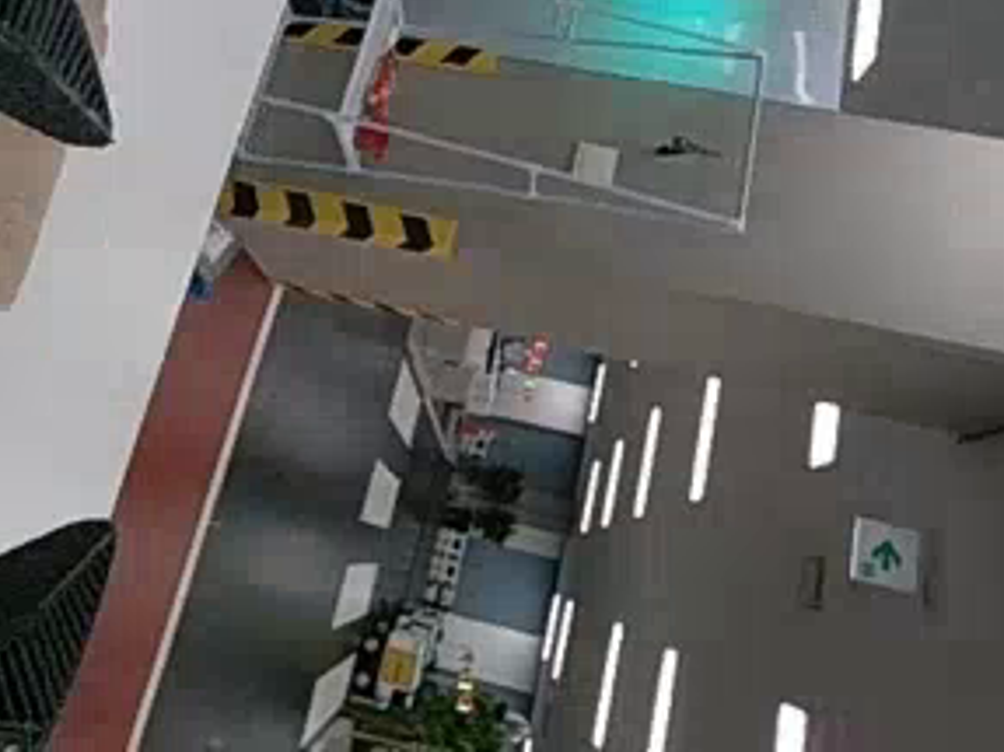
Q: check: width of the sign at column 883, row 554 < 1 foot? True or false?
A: true
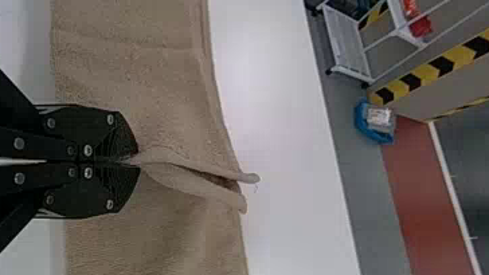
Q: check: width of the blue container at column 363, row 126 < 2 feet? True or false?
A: true
